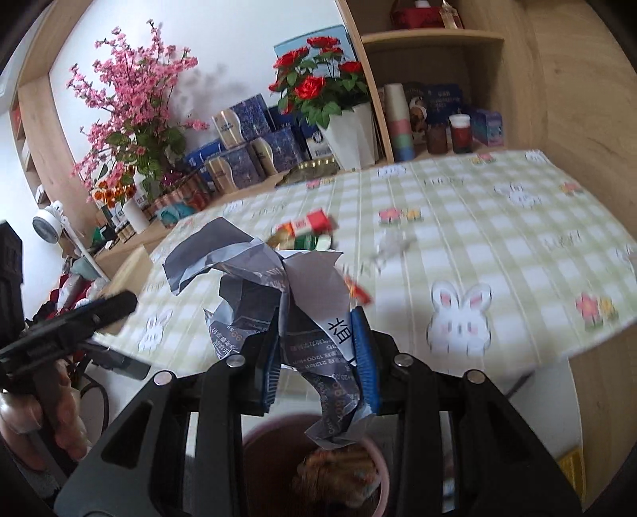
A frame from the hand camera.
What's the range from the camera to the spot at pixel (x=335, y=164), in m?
about 0.791m

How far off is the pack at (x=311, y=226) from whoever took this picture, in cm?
about 41.4cm

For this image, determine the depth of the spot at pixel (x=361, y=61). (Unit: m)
about 0.454m

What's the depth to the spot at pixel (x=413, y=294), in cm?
about 27.2cm

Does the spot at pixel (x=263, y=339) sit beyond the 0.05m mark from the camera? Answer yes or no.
yes

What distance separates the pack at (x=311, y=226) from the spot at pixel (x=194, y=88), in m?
about 1.028m

